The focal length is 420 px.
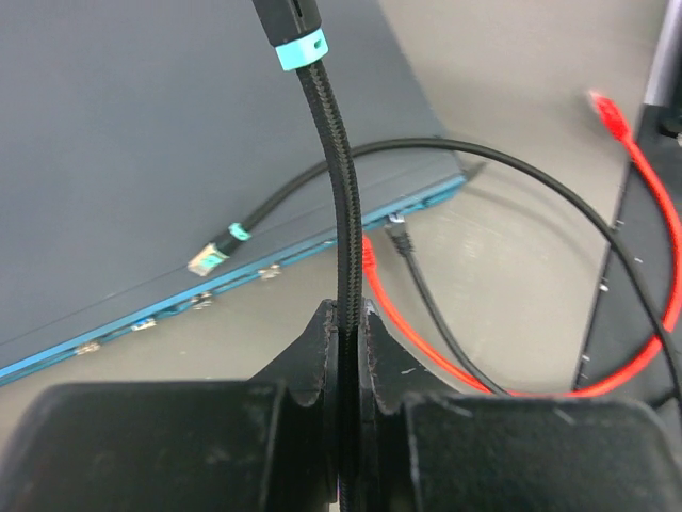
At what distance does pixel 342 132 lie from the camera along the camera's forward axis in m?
0.098

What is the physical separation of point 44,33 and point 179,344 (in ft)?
0.837

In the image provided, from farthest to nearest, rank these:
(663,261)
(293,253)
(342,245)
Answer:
(663,261) > (293,253) > (342,245)

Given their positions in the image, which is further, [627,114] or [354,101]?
[627,114]

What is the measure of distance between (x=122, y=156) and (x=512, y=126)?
11.54 inches

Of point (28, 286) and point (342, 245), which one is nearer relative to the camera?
point (342, 245)

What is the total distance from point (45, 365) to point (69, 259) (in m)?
0.081

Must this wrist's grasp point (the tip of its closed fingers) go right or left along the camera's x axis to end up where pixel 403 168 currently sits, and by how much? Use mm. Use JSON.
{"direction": "right", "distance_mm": 37}

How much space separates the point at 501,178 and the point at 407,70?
0.108m

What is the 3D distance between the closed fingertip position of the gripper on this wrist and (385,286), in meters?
0.165

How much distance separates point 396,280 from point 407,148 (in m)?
0.095

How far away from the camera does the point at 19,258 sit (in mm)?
285

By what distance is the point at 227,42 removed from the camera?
11.92 inches

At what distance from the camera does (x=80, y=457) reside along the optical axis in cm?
3.1

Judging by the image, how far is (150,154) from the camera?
0.958 feet

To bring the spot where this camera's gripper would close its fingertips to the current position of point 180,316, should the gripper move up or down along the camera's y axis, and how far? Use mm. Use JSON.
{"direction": "down", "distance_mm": 26}

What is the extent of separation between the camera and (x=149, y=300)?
27.6cm

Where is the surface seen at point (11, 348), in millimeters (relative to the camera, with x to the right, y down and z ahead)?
(-224, 61, 275)

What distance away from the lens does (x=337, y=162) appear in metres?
0.100

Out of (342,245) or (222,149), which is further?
(222,149)

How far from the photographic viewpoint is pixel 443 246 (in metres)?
0.314

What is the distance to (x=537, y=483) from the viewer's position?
1.15 inches

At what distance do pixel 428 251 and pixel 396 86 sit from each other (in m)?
0.120

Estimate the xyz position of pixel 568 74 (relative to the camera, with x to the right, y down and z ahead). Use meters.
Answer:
(0.178, -0.146, 0.331)

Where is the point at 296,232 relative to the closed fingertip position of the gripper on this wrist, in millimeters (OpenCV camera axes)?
(-34, -36, 129)

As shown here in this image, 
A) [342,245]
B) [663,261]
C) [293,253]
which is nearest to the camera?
[342,245]

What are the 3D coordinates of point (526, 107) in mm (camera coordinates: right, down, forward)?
(143, -119, 328)
